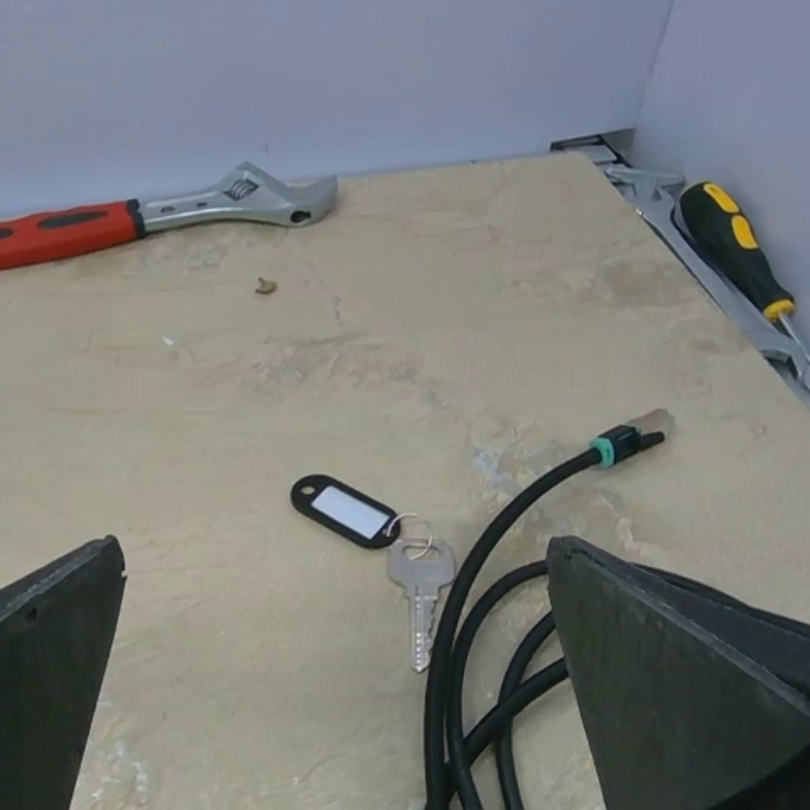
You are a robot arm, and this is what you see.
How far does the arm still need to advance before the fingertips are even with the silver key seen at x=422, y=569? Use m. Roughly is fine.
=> Approx. 0.06 m
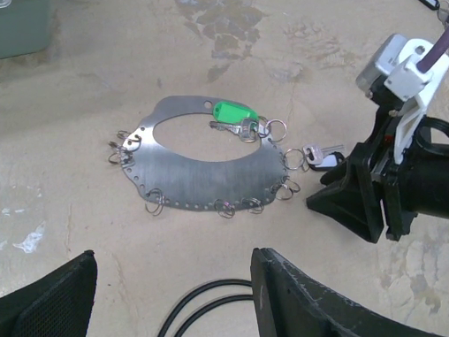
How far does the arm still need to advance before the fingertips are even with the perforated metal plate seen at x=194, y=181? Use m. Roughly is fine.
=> Approx. 0.17 m
